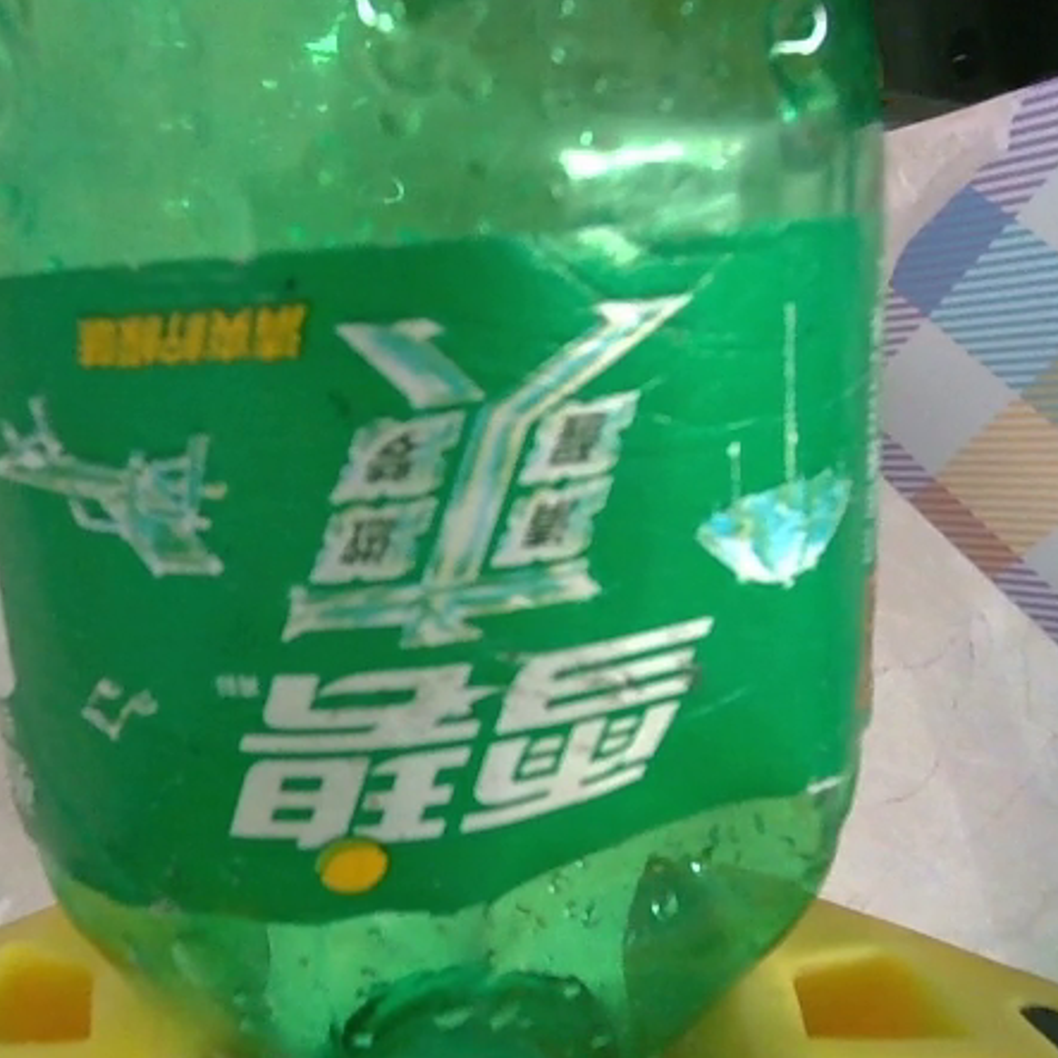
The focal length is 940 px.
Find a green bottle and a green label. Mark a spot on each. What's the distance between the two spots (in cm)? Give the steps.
Green bottle: at (397, 340), depth: about 4.3 cm
Green label: at (431, 569), depth: about 4.6 cm
Gap across the image: about 1.1 cm
Depth gap = 4.6 - 4.3 = 0.3 cm
Straight-line distance = sqrt(gap across the image^2 + depth gap^2) = sqrt(1.1^2 + 0.3^2) = 1.1 cm
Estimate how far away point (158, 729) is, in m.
0.049
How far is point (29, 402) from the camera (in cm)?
4.6
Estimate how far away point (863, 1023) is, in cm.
7.0
